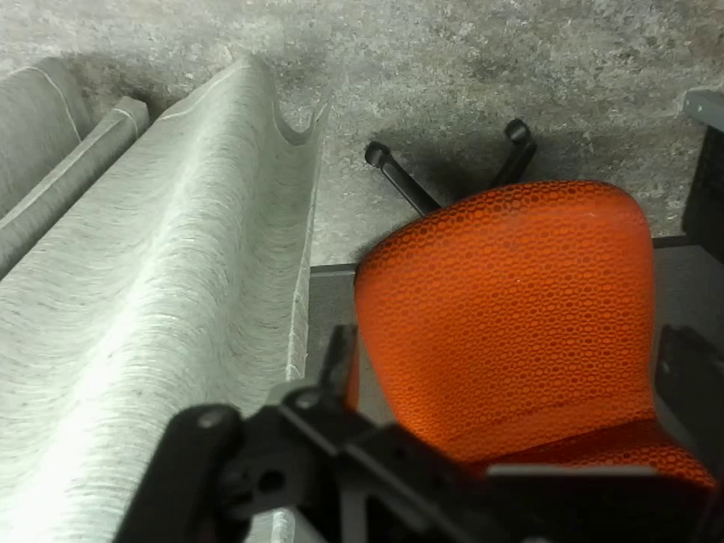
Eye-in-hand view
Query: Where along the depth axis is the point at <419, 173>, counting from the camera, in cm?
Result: I'd say 140.5 centimeters.
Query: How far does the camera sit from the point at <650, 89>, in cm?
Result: Close to 129.1 centimeters.
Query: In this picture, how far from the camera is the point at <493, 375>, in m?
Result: Depth: 0.965 meters.
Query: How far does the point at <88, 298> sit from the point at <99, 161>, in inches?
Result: Roughly 15.9 inches in a straight line.
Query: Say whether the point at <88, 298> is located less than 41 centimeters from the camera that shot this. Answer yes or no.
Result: No.
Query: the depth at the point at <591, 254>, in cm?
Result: 88.3 centimeters from the camera.
